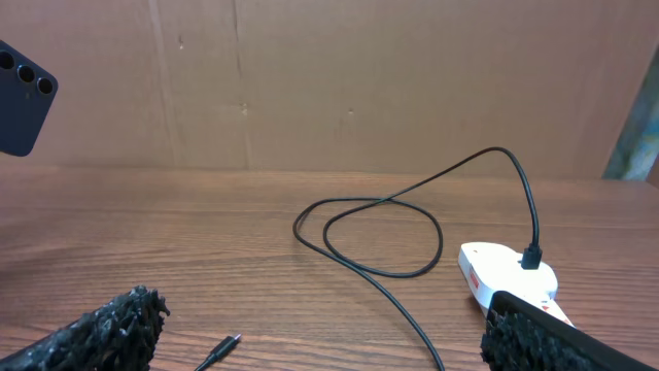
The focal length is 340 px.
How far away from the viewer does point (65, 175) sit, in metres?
roughly 0.623 m
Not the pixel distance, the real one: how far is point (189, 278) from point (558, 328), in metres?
roughly 0.371 m
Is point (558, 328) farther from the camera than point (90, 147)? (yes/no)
no
